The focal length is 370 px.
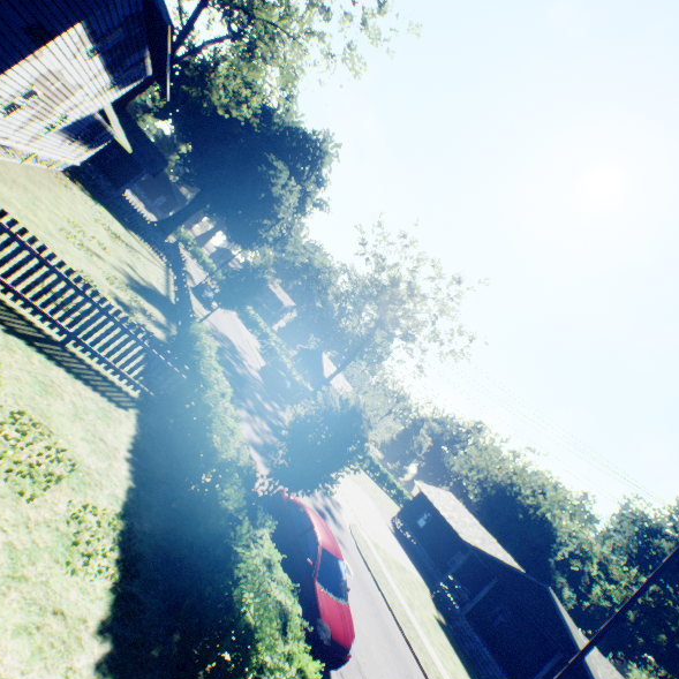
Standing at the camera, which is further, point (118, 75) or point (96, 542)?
point (118, 75)

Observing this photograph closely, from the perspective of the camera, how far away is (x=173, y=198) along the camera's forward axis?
7356 cm

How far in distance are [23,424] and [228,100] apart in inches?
1613

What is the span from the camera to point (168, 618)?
6359 mm

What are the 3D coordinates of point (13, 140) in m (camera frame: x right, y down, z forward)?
(-13.19, -8.08, 15.41)

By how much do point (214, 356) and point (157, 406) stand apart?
3488mm

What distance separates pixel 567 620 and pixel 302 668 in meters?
27.0

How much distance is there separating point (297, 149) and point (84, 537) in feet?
186

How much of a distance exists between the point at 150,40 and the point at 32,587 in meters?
18.5

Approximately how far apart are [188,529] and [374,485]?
44.7 m

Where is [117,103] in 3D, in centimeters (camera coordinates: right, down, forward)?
(-1782, -1898, 3031)

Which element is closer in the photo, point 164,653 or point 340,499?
point 164,653

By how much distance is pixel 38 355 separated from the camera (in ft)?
28.6

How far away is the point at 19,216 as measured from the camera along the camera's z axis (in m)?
13.9

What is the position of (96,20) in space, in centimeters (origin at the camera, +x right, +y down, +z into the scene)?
(-726, -956, 1133)

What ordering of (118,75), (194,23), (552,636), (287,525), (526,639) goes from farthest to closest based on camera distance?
(194,23)
(526,639)
(552,636)
(118,75)
(287,525)

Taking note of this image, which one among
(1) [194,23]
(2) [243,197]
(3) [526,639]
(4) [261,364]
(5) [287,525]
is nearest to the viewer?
(5) [287,525]

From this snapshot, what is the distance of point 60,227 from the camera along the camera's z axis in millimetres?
16971

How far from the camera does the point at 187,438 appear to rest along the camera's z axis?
9804mm

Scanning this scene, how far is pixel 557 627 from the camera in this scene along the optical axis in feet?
72.4

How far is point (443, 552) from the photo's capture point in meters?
33.3

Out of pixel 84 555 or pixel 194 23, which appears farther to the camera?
pixel 194 23

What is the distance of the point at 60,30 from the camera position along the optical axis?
10.8 m
